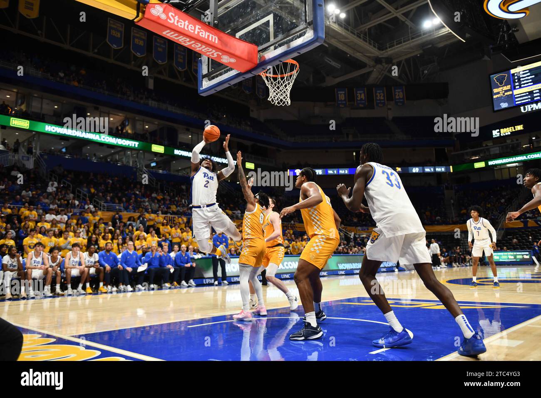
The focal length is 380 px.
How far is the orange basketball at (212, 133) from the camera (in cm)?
558.2
